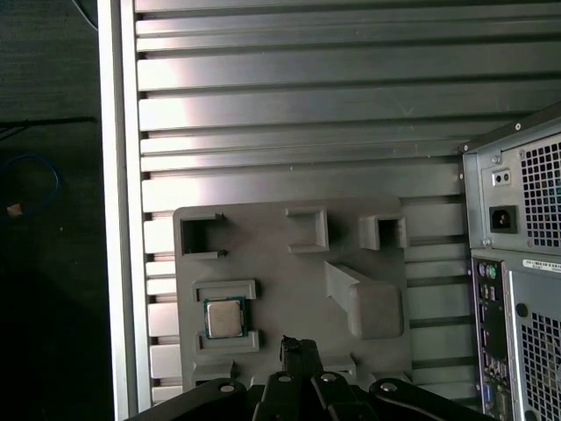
which one closer to camera, the spot at 95,290 or the grey fixture plate at 281,262?
A: the spot at 95,290 B: the grey fixture plate at 281,262
B: the grey fixture plate at 281,262
which one closer to camera, the spot at 74,154 or the slatted table at 298,115?
A: the spot at 74,154 B: the slatted table at 298,115
B: the slatted table at 298,115
depth from camera for the spot at 170,108
A: 16.1 centimetres B: 3.6 centimetres C: 7.6 centimetres D: 34.0 centimetres
D: 34.0 centimetres
I'd like the distance from the camera to the spot at 121,267.
A: 52.7 centimetres B: 83.7 centimetres C: 20.9 centimetres D: 33.2 centimetres
D: 33.2 centimetres
